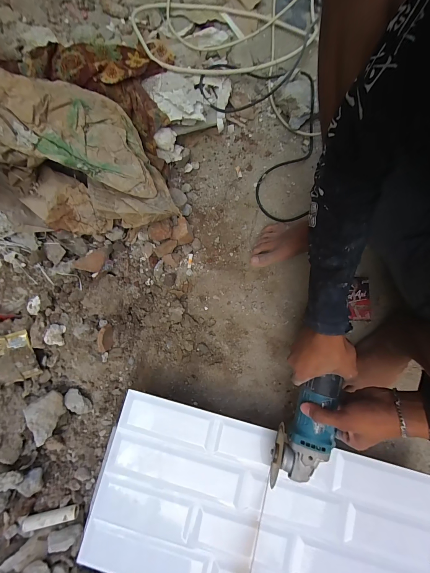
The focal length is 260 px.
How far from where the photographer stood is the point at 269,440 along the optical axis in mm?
485

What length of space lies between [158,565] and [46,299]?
0.518 m

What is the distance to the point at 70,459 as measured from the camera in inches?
20.99

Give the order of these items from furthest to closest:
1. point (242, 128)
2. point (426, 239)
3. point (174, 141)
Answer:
point (242, 128) → point (174, 141) → point (426, 239)

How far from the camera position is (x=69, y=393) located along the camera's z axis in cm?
55.0

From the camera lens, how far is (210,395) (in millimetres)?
589

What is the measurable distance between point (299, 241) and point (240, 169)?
10.12 inches

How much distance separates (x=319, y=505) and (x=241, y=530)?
0.477ft

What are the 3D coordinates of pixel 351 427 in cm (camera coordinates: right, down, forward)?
(19.7, 20.4, 37.1)

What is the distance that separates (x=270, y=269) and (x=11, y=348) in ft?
1.810

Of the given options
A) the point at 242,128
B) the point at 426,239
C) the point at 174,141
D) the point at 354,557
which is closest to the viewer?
the point at 426,239

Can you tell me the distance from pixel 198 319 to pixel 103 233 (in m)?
0.284

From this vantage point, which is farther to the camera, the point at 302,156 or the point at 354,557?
the point at 302,156

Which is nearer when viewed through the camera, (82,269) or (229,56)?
(82,269)

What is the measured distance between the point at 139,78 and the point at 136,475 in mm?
820

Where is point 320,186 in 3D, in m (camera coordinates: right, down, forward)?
(0.143, -0.136, 0.349)

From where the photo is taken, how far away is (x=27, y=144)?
16.72 inches

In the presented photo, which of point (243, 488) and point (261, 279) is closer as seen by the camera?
point (243, 488)

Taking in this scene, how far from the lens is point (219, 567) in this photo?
0.442 metres

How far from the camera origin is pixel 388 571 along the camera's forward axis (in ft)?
1.425

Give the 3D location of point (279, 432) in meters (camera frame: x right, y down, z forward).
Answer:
(0.116, 0.262, 0.461)

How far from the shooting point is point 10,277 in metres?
0.492

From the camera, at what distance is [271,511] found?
45.9 cm
